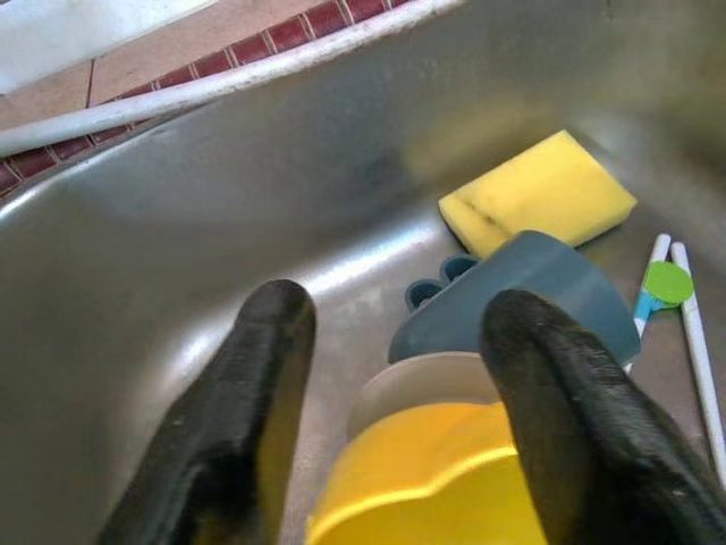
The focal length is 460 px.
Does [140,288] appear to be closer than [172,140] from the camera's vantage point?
No

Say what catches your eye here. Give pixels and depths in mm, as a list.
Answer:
- yellow cup (431, 481): 119 mm

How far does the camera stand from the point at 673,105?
252 mm

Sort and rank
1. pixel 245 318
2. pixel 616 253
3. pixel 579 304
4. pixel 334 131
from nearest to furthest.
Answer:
pixel 245 318, pixel 579 304, pixel 334 131, pixel 616 253

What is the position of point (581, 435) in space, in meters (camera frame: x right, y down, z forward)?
(0.030, 0.023, 0.063)

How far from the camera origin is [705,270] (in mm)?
247

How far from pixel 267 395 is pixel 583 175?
0.852 ft

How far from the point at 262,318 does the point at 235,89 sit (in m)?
0.153

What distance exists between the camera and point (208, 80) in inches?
7.67

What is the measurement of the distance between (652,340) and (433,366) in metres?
0.131

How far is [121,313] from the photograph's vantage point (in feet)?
0.793

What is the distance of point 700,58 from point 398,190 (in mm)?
166

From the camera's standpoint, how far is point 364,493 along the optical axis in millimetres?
132

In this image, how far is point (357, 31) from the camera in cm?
19.7

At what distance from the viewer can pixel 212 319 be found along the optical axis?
0.278m

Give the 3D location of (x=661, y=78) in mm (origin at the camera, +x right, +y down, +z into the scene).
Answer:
(161, -105, 247)

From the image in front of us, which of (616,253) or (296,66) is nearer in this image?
(296,66)

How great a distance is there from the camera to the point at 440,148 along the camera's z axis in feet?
0.869
